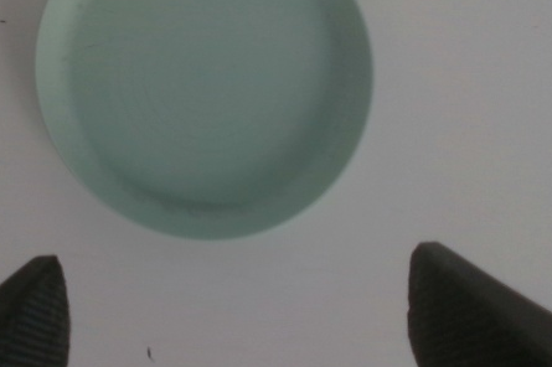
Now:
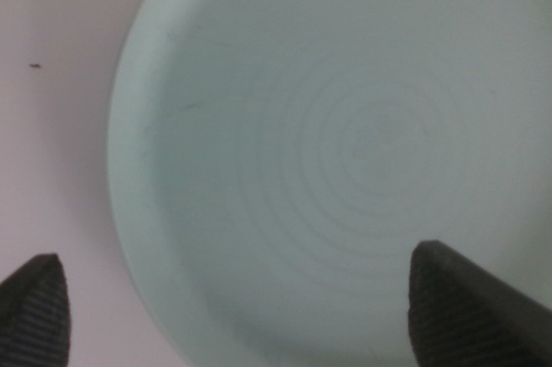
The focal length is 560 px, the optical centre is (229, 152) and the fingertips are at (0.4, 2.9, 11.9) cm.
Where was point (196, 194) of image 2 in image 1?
[95, 99]
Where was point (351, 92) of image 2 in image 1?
[188, 41]
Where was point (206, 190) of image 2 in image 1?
[100, 97]
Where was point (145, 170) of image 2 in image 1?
[62, 82]
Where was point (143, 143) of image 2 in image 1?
[61, 66]
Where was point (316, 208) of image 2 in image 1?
[167, 110]
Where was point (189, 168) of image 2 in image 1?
[90, 83]
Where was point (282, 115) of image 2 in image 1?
[146, 54]
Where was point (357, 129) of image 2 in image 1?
[191, 63]
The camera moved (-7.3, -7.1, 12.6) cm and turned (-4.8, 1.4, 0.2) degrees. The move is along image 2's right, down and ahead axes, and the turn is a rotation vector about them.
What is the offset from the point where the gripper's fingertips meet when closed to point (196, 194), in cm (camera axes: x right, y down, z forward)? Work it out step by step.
Same point in image 1: (95, 99)
Lens distortion: small
Without the rotation = (95, 99) rotated by (4.8, -1.4, -0.2) degrees = (79, 51)
Parallax in y = 51 - 194 = -143 px
Pixels from centre = 51 - 152 = -101 px
Depth = (focal length · move down - pixels from centre · move ahead) / parallax = (560 · (-7.1) - (-101) · 12.6) / (-143) = (-3976 - (-1272.6)) / (-143) = -2703.4 / (-143) = 18.9 cm
Right of the camera = (x - centre x) · depth / focal length = (196 - 229) · 18.9 / 560 = -1.1 cm
Down from the camera = (y - centre y) · depth / focal length = (194 - 152) · 18.9 / 560 = 1.4 cm
From the fingertips = (right, down, depth) - fingertips = (-1.1, 1.4, 18.9) - (0.4, 2.9, 11.9) = (-1.5, -1.5, 7.0) cm
Would the fingertips close on that exact spot? no
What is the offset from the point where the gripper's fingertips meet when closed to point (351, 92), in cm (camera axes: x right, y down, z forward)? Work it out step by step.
Same point in image 1: (188, 41)
Lens distortion: small
Without the rotation = (188, 41) rotated by (4.8, -1.4, -0.2) degrees = (173, -9)
Parallax in x = 173 - 351 = -178 px
Pixels from centre = 173 - 229 = -56 px
Depth = (focal length · move right - pixels from centre · move ahead) / parallax = (560 · (-7.3) - (-56) · 12.6) / (-178) = (-4088 - (-705.6)) / (-178) = -3382.4 / (-178) = 19.0 cm
Right of the camera = (x - centre x) · depth / focal length = (351 - 229) · 19.0 / 560 = 4.1 cm
Down from the camera = (y - centre y) · depth / focal length = (92 - 152) · 19.0 / 560 = -2.0 cm
From the fingertips = (right, down, depth) - fingertips = (4.1, -2.0, 19.0) - (0.4, 2.9, 11.9) = (3.7, -4.9, 7.1) cm
Would the fingertips close on that exact spot? no
